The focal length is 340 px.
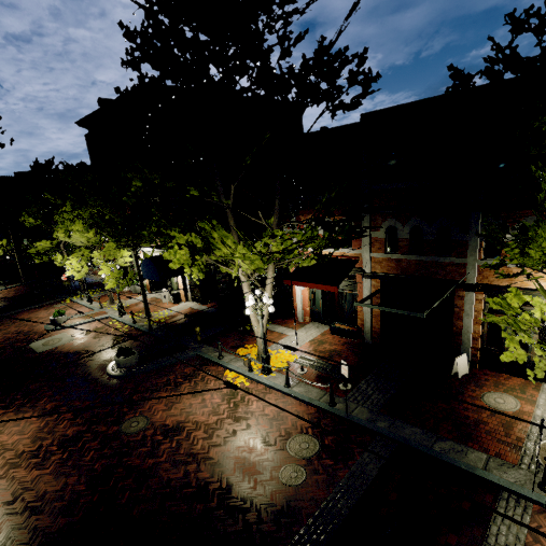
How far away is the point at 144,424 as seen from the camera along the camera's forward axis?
38.5 ft

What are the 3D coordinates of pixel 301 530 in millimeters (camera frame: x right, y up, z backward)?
(628, -5928, -7685)

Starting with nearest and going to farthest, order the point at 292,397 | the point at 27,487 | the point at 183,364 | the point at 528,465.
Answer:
the point at 528,465, the point at 27,487, the point at 292,397, the point at 183,364

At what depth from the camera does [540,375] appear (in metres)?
7.79

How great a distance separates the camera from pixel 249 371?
47.1ft

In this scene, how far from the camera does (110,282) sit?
1967cm

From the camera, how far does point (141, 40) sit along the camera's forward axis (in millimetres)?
10724

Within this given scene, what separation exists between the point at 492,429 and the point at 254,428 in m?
7.14

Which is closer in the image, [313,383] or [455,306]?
[313,383]

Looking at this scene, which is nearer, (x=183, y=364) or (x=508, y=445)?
(x=508, y=445)

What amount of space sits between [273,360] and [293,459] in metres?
5.67

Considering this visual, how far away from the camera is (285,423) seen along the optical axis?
37.0ft

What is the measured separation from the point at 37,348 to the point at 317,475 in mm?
17894

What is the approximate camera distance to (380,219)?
14.5m

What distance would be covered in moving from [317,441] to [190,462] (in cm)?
388

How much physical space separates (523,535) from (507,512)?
549 mm

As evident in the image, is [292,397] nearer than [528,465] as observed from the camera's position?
No

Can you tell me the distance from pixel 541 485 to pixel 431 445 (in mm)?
2413

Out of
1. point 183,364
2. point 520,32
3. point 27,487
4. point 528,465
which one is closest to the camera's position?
point 520,32

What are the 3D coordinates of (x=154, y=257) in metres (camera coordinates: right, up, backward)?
(-6.77, 0.80, -19.35)

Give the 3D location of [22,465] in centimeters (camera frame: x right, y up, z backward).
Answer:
(-793, -610, -1027)

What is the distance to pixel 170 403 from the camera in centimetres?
1291

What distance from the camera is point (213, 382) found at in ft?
46.2
